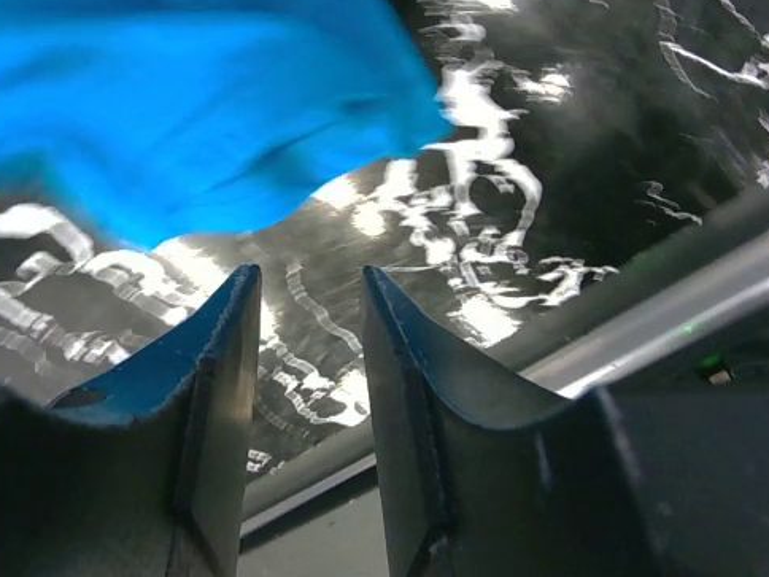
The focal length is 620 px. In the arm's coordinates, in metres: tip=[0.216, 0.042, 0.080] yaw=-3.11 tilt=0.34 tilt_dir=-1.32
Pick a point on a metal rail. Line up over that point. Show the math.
Metal rail: at (691, 291)
Spot straight below the gripper: (327, 148)
Offset right in the picture: about 0.145 m
Offset up in the picture: about -0.065 m
Picture right, in the arm's axes = (cos(yaw), sin(yaw)) = (cos(-3.11), sin(-3.11)) = (-1.000, -0.032)
Picture up, in the arm's axes = (-sin(yaw), cos(yaw)) = (0.032, -1.000)
Move = offset right * picture right + offset up * picture up = 0.145 * (-1.000, -0.032) + (-0.065) * (0.032, -1.000) = (-0.147, 0.060) m
Target = tip + move = (0.216, 0.042) + (-0.147, 0.060) = (0.069, 0.102) m
Length of the move = sqrt((-0.147)^2 + 0.060^2) = 0.159 m
Lined up to begin with (within 0.02 m)? 0.159 >= 0.02, so no
